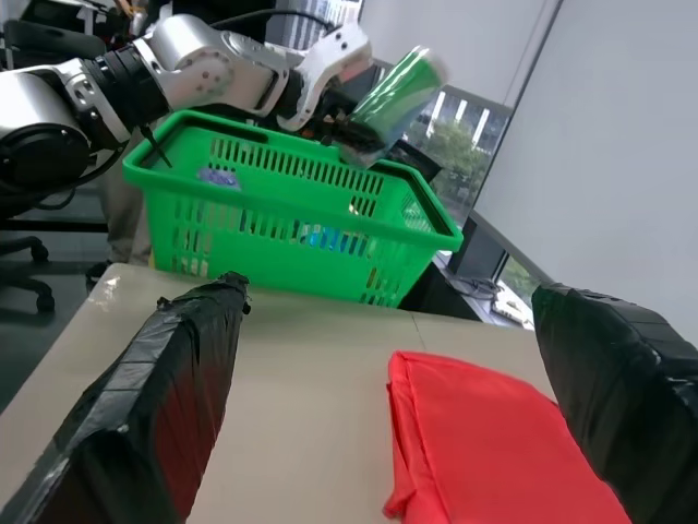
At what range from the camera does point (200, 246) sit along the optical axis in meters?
0.50

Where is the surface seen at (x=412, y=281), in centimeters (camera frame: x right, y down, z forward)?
(8.9, 2.3, 56.1)

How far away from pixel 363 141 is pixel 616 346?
412 mm

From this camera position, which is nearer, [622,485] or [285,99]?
[622,485]

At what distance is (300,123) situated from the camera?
410 mm

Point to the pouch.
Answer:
(491, 447)

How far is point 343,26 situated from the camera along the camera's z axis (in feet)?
1.28

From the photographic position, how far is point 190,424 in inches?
2.66

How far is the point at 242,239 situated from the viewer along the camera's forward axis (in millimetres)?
500

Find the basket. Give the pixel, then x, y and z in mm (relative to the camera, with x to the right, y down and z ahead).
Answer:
[295,219], at (-55, -48, 485)

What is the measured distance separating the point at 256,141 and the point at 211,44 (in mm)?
384

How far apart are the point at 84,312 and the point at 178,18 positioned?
0.933 ft

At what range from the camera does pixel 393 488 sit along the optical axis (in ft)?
1.14

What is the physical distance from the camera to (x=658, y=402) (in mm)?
61

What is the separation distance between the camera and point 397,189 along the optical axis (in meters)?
0.77

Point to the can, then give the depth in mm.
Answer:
[397, 87], 450 mm

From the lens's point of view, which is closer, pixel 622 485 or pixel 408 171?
pixel 622 485

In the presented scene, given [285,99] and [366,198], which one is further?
[366,198]

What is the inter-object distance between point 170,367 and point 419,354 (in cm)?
41.9

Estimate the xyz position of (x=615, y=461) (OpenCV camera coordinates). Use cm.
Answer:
(4.5, 3.3, 7.1)
